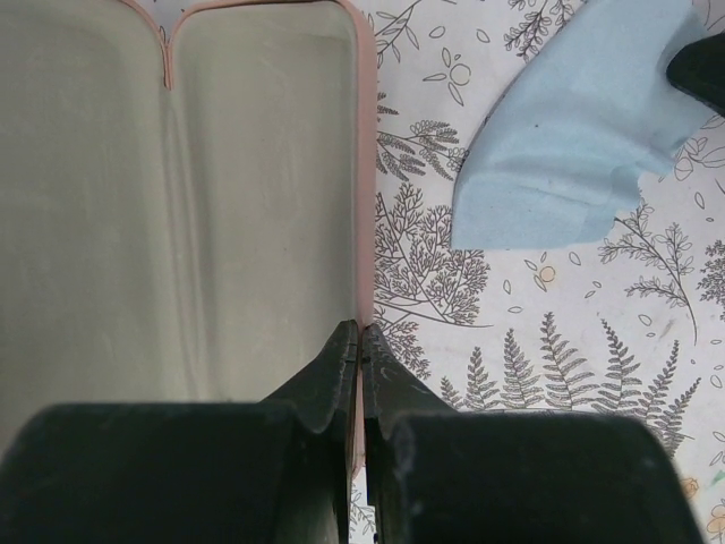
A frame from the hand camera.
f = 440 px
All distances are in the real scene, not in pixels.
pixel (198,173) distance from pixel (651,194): 19.3 centimeters
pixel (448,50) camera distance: 17.0 centimeters
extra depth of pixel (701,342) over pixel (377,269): 3.0 centimeters
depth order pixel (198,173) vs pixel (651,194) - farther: pixel (651,194)
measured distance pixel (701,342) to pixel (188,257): 24.7 centimeters
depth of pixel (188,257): 17.4 centimeters
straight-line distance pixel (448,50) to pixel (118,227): 14.5 centimeters
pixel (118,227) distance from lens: 17.0 centimeters
